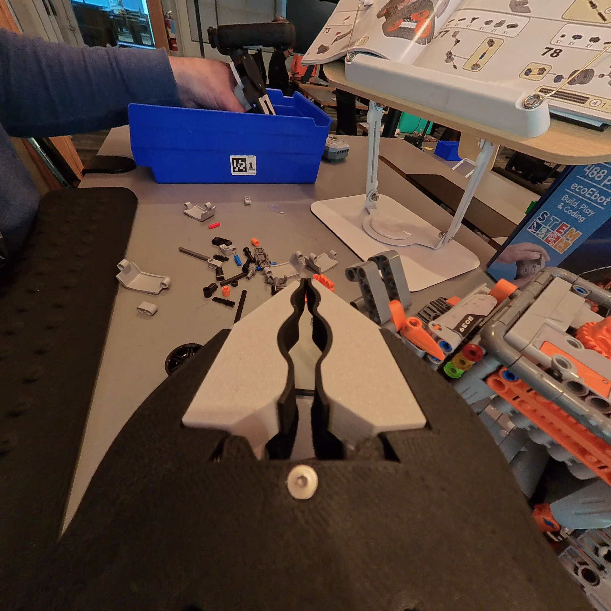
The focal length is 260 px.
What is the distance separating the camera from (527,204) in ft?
5.616

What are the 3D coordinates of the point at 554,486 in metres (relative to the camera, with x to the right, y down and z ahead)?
(0.124, 0.090, 0.128)

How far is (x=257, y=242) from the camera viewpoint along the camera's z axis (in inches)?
12.71

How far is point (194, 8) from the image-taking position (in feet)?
14.044

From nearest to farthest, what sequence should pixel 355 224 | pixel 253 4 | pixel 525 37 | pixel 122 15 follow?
1. pixel 525 37
2. pixel 355 224
3. pixel 122 15
4. pixel 253 4

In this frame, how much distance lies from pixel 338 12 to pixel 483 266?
38.2 centimetres

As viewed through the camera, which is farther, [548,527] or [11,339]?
[11,339]

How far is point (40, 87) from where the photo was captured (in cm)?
31.5

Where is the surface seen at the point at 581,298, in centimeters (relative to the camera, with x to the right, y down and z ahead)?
(14.3, -0.4, 13.3)

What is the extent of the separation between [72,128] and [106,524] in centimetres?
50.8

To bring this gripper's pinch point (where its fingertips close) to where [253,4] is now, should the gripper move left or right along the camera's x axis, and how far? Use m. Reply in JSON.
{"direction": "left", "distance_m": 0.968}

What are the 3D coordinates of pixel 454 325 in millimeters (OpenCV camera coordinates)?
(72, 10, 124)

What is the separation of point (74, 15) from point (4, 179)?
20.315 ft

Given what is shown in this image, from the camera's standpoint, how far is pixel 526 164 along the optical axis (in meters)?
2.641

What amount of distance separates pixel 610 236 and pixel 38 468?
0.450m

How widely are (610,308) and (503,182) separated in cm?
260.8

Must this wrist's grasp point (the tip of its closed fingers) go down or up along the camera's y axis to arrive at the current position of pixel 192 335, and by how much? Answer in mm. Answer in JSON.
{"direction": "down", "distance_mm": 41}

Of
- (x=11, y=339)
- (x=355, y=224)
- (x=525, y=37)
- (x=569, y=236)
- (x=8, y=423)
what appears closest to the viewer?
(x=8, y=423)

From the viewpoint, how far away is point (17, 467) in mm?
135

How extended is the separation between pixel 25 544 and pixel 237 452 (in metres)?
0.153

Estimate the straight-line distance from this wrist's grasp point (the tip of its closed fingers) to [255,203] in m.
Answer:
0.297

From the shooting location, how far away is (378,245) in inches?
13.90

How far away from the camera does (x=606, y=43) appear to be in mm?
182

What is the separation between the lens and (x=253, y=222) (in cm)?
36.1

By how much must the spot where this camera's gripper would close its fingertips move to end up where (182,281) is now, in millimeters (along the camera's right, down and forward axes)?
(-129, -11, 115)

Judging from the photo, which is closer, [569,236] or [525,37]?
[525,37]

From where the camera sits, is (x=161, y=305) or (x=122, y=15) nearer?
(x=161, y=305)
